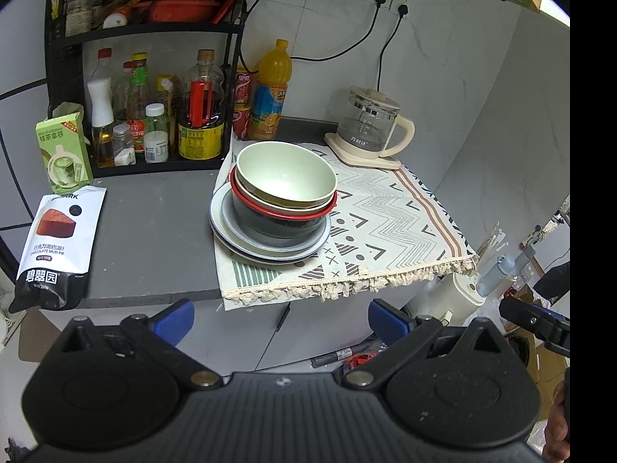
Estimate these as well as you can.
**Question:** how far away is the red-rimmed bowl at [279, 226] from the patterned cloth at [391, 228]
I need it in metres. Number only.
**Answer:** 0.305

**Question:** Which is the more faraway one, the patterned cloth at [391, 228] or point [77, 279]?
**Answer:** patterned cloth at [391, 228]

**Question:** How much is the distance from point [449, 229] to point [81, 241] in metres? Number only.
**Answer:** 0.805

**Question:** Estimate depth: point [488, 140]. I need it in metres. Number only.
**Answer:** 0.880

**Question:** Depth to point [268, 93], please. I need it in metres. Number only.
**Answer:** 0.572

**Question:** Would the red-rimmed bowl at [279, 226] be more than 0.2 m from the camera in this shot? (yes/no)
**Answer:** Yes

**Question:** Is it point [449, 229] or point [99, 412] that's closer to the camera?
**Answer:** point [99, 412]

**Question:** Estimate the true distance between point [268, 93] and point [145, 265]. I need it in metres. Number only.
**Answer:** 0.473

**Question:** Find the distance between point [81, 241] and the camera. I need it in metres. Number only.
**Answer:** 0.333

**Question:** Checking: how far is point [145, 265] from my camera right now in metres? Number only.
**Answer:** 0.365

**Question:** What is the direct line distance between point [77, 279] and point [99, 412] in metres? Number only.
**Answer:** 0.358

